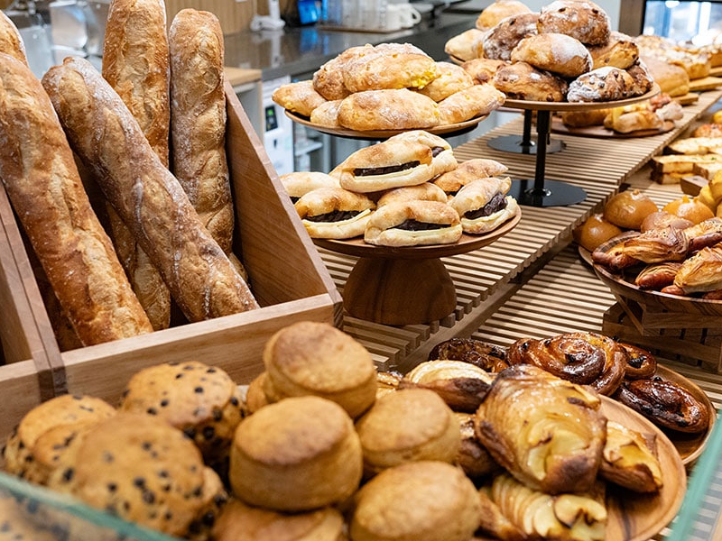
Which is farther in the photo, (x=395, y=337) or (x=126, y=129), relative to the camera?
(x=395, y=337)

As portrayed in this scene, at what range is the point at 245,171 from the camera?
1.15 metres

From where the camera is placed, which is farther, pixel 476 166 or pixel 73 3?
pixel 73 3

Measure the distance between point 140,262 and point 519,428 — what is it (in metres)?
0.56

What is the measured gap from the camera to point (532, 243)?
5.47 feet

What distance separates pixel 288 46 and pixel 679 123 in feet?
7.36

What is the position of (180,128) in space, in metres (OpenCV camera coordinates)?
(-0.25, -0.19, 1.12)

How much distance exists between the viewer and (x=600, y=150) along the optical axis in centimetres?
237

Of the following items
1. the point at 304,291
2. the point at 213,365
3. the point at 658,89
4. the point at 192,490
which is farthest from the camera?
the point at 658,89

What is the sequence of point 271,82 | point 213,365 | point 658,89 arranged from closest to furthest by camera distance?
1. point 213,365
2. point 658,89
3. point 271,82

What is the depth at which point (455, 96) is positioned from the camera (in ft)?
5.50

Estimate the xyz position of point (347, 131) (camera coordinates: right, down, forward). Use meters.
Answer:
(-0.03, -0.27, 1.59)

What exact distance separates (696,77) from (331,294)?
2.58m

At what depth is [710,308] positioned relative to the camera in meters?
1.35

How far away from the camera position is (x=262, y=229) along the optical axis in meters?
1.14

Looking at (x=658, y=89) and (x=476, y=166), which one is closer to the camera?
(x=476, y=166)

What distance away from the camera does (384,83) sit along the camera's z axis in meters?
1.66

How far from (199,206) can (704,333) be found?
0.88 m

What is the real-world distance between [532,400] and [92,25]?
3.49 metres

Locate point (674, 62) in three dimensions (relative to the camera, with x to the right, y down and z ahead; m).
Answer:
(1.13, -0.75, 2.96)

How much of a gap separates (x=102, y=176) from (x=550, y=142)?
5.52 ft

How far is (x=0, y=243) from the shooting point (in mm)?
877

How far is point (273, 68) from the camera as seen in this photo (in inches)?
143
